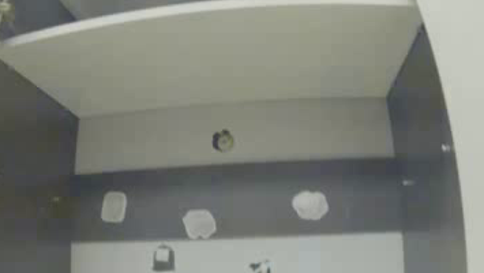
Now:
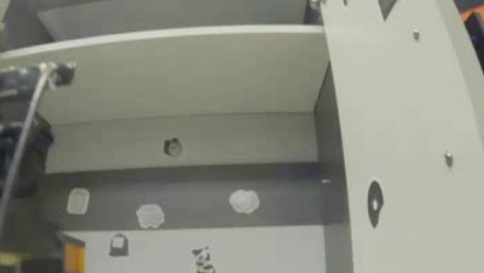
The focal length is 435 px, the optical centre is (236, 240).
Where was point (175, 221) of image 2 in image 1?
[228, 230]
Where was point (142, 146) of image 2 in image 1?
[187, 140]
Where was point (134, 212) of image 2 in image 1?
[180, 219]
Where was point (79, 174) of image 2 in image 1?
[114, 174]
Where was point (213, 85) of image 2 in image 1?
[271, 68]
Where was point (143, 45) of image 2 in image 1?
[185, 21]
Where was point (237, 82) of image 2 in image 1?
[301, 64]
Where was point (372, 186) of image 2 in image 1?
out of view
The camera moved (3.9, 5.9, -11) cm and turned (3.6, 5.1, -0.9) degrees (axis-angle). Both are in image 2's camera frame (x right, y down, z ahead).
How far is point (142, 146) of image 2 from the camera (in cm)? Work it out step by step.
Match in image 1: (187, 140)
Lens distortion: too large to triangulate
Estimated depth ~ 76.3 cm
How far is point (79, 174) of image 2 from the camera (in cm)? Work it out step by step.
Match in image 1: (114, 174)
Lens distortion: too large to triangulate
Estimated depth ~ 75.2 cm
